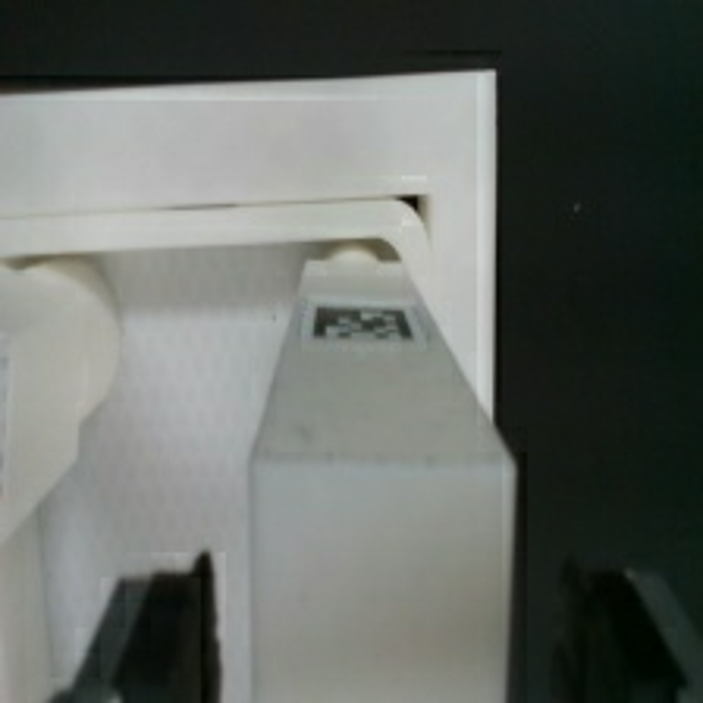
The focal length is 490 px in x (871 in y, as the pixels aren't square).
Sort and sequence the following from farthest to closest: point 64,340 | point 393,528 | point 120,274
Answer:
point 120,274 > point 64,340 > point 393,528

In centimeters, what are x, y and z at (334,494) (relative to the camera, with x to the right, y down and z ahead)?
(-0.3, 1.0, 5.9)

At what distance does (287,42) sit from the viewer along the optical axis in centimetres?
17.9

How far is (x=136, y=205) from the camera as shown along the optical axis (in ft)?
0.511

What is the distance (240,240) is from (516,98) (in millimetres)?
105

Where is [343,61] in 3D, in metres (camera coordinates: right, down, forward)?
(-0.005, -0.058, 0.180)

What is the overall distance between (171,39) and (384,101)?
0.080 meters

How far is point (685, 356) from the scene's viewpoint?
0.646 feet

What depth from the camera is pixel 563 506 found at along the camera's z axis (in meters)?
0.202

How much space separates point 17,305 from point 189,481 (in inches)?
2.90

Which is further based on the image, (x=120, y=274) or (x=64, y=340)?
(x=120, y=274)

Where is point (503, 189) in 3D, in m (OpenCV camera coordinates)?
(0.055, -0.033, 0.187)

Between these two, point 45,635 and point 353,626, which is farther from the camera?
point 45,635

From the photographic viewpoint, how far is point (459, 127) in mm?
157

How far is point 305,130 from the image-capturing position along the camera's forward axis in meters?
0.156

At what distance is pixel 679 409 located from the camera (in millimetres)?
199

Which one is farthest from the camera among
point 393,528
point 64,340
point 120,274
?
point 120,274

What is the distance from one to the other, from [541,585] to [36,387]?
7.26 inches

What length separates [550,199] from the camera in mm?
188

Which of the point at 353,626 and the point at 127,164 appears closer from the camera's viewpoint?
the point at 353,626

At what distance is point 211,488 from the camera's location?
0.637 feet

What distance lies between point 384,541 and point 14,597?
18.2cm

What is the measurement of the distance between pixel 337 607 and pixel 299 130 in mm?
111
